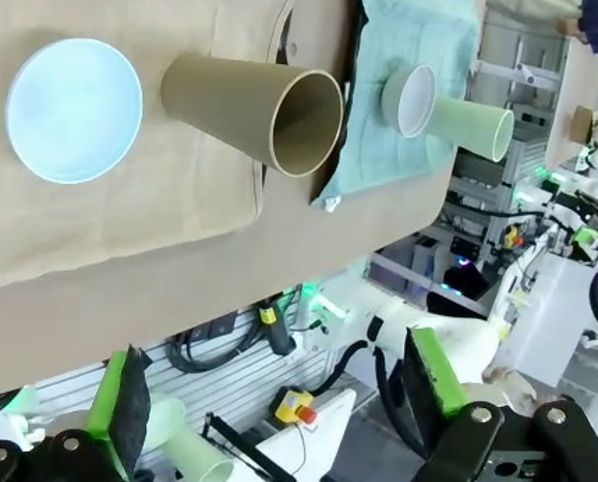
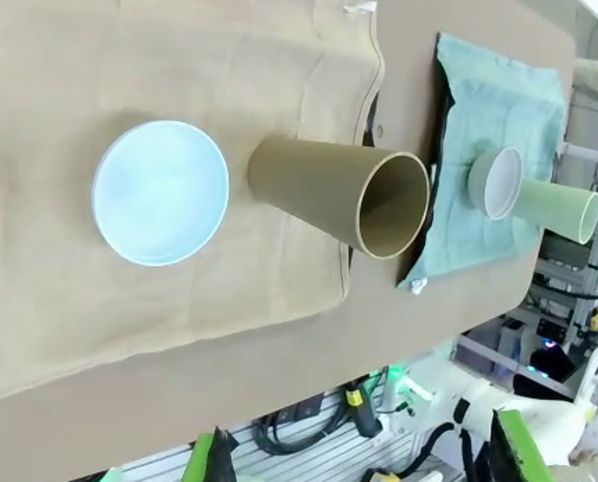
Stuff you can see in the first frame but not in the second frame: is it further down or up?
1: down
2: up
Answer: 1
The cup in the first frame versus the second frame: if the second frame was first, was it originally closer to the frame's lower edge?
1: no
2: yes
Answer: 2
